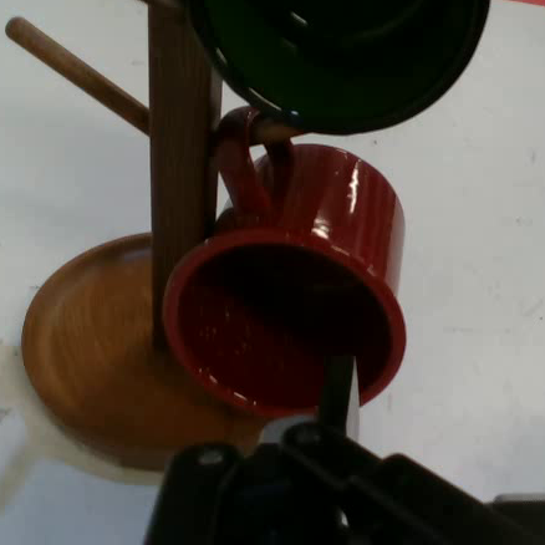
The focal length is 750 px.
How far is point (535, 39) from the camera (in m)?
0.786
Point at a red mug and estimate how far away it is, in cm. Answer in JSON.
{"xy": [290, 289], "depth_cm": 39.4}
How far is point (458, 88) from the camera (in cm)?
67.6
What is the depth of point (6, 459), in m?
0.338
